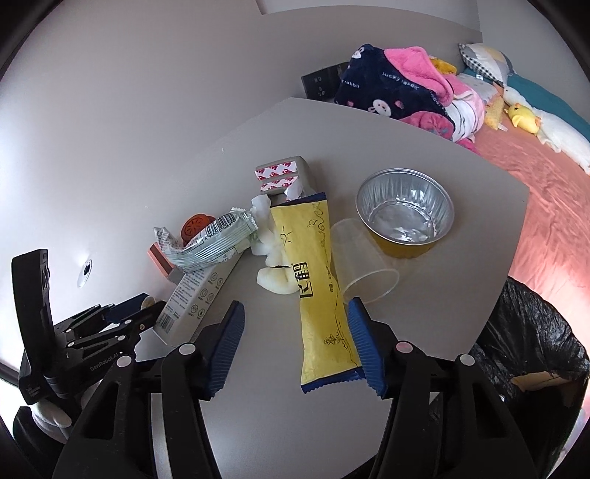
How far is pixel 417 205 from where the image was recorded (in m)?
0.194

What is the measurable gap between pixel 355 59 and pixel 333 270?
51.9 cm

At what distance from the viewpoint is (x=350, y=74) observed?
15.88 inches

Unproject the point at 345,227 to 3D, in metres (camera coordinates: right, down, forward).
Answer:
(0.037, -0.015, 0.167)

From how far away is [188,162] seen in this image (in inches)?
14.87

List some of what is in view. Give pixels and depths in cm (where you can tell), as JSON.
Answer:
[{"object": "black-lined trash bin", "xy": [531, 339]}, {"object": "pink sheet", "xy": [553, 192]}, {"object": "yellow snack packet", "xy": [317, 280], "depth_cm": 14.4}, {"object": "foil bowl", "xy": [404, 214], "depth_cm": 19.5}, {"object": "clear plastic cup", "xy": [363, 264]}, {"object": "orange lid", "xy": [195, 227]}]

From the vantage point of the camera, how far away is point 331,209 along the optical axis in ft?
0.726

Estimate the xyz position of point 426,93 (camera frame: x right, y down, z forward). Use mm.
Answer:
(263, -313, 318)

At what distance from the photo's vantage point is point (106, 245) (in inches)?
12.63

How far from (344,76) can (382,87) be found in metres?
0.114

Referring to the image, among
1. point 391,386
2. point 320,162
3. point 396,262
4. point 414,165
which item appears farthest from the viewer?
point 320,162

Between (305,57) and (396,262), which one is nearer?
(396,262)

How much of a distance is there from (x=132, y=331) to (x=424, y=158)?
0.347 meters

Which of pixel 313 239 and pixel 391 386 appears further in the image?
pixel 313 239

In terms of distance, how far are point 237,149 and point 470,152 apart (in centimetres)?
35.8

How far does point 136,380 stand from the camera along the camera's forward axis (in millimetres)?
55

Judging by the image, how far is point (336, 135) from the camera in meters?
0.293

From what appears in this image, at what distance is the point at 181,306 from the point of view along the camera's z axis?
17.2 centimetres
